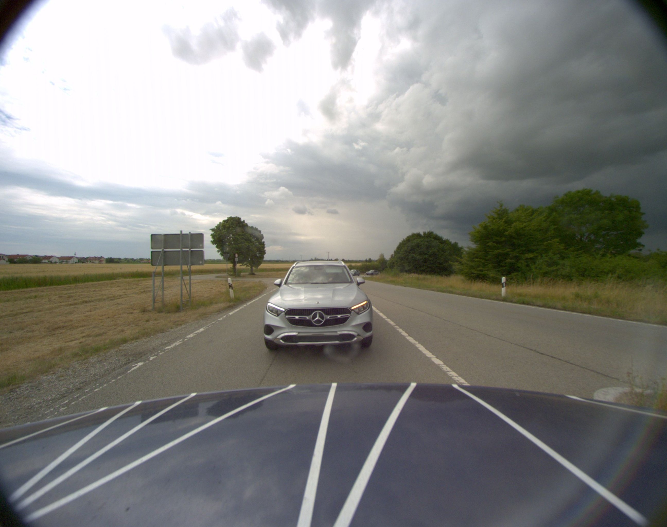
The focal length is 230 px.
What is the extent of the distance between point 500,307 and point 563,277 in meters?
9.90

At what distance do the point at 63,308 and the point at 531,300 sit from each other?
20.6m

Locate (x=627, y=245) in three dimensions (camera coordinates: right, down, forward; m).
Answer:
(24.52, -1.71, 19.61)

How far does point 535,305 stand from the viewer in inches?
365

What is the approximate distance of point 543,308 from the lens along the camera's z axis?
885 centimetres

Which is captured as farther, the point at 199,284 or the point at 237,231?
the point at 237,231

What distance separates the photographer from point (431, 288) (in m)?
16.4

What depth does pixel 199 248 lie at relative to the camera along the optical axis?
29.4ft

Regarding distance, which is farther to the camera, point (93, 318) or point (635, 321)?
point (93, 318)

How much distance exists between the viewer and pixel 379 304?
9657mm

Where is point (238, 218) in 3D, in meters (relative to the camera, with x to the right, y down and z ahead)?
(-13.39, -6.59, 32.74)

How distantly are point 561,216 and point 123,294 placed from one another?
33.7 metres

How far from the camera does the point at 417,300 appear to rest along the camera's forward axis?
11.0m

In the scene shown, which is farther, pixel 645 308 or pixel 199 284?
pixel 199 284

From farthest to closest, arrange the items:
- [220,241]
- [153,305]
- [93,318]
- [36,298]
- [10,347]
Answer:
[220,241], [36,298], [153,305], [93,318], [10,347]

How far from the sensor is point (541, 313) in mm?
8142

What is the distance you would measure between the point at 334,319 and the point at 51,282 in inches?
1041

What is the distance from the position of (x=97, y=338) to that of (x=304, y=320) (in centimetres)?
590

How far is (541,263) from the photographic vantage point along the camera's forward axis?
51.2 feet

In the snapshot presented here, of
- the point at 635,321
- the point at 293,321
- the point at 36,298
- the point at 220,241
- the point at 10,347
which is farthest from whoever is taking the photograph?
the point at 220,241

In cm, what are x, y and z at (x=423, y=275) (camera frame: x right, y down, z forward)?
(1179, 123, 3125)

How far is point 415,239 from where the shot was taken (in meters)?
38.3

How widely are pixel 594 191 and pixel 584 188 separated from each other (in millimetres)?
953
